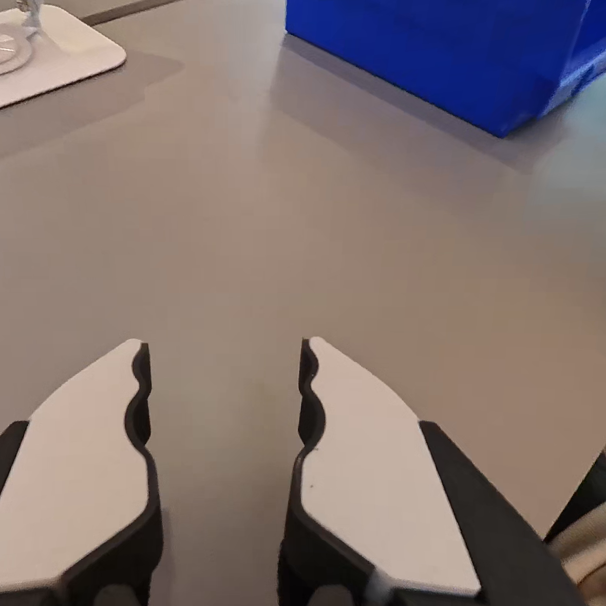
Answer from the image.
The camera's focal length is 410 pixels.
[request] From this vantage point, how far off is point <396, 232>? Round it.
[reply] About 13 inches
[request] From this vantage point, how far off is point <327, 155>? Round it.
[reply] About 15 inches
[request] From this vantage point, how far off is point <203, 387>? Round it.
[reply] About 8 inches
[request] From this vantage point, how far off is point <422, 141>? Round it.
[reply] About 16 inches
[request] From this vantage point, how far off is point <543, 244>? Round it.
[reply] About 13 inches
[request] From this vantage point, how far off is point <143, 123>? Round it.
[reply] About 14 inches
